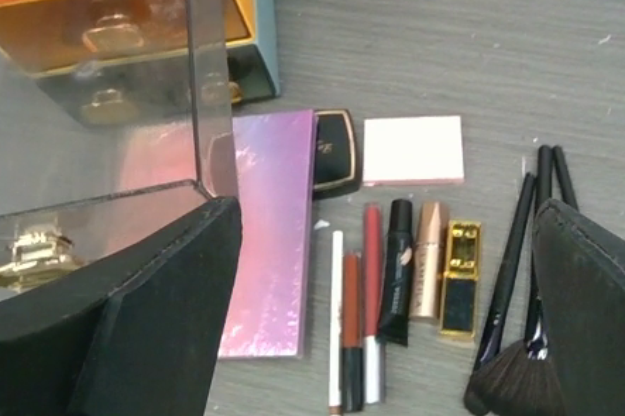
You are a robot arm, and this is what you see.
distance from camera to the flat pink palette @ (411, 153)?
44.9 cm.

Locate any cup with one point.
Can't see any cup.

